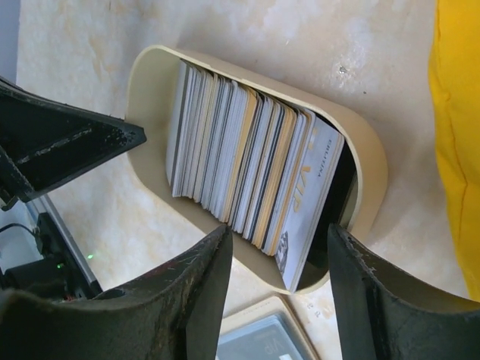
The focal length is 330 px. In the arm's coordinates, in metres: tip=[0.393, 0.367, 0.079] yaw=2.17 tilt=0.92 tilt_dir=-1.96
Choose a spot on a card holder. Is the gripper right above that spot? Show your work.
Card holder: pixel (157, 66)
Spot straight below the gripper: (301, 221)
Error right in the image ≈ -0.122 m
Error up in the image ≈ 0.088 m
Image right, in the arm's axes = (cos(yaw), sin(yaw)) = (cos(2.17), sin(2.17)) = (-0.564, 0.826)
Image up, in the arm's axes = (-sin(yaw), cos(yaw)) = (-0.826, -0.564)
Move = error right × image right + error up × image up = -0.122 × (-0.564, 0.826) + 0.088 × (-0.826, -0.564) = (-0.004, -0.150) m
Target = tip + move = (0.393, 0.367) + (-0.004, -0.150) = (0.389, 0.217) m
Distance to move = √((-0.004)² + (-0.150)²) = 0.150 m
Lined up (within 0.02 m)? 0.150 ≥ 0.02, so no
